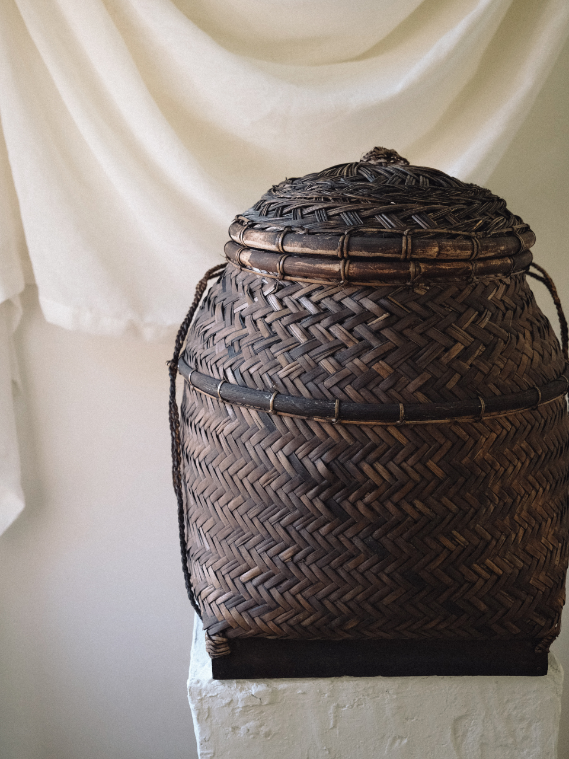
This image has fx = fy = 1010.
Please tell me how long the dark wooden base near [376, 658] is.
(A) 27.9 centimetres
(B) 5.8 centimetres
(C) 12.7 centimetres
A
Let me know the length of the rope loop on basket side near [176, 424].
(A) 182.5 centimetres
(B) 31.3 centimetres
(C) 101.4 centimetres
(D) 56.3 centimetres
B
Before I go further, how long is the domed basket lid near [382, 216]?
(A) 22.8 centimetres
(B) 46.7 centimetres
(C) 11.1 centimetres
A
